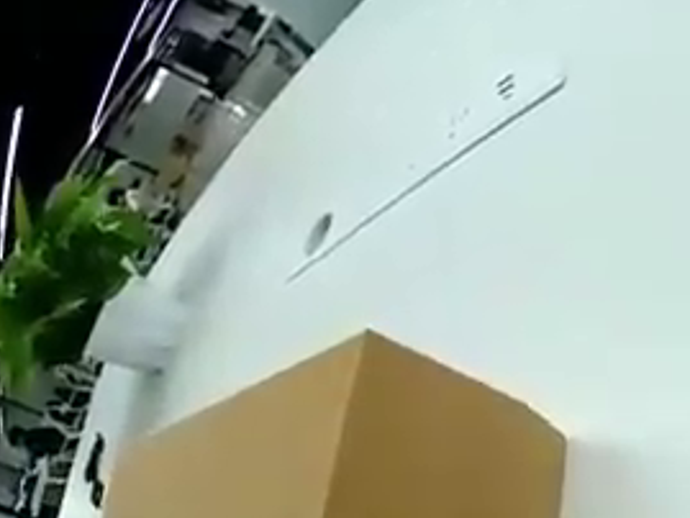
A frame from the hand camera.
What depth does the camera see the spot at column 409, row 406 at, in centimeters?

Around 12.0 cm.

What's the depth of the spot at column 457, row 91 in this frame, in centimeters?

Somewhere near 33.3 cm.

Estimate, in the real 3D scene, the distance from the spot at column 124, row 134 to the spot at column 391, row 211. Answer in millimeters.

Close to 4913 mm.

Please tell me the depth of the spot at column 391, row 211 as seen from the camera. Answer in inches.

I'd estimate 13.0 in.

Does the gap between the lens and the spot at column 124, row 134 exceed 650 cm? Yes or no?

No.

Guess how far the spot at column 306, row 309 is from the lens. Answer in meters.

Roughly 0.369 m.

